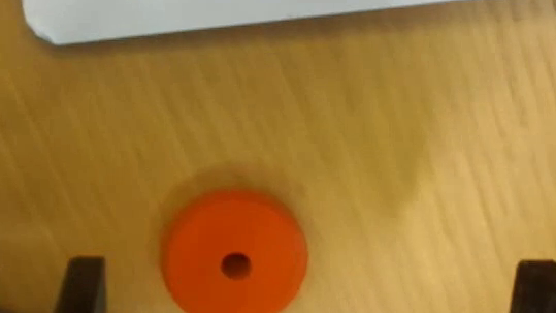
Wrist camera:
i need the depth for the wooden tabletop located at column 402, row 147
Measure in cm.
20.0 cm.

The surface at column 86, row 36 nearer to the lens than the surface at column 536, row 240?
Yes.

Along the viewing direction, how far away is the surface at column 421, row 113? Measure in cm.
19.8 cm.

If you measured straight from the surface at column 536, row 240 to the wooden tabletop located at column 402, row 147 with a ruler, what would you get? Measure in cm.
4.5 cm.

Camera-to-surface at column 356, row 134 range? Measure in cm.
19.7 cm.

The surface at column 100, row 47 to the surface at column 444, row 189, how far? Measure in cm.
9.5 cm.

Judging from the image, how far is the surface at column 356, row 134 from the surface at column 22, row 205? Measure in cm.
8.8 cm.

How far off is the surface at column 421, row 113 from the surface at column 86, row 36? Measure in cm.
8.5 cm.

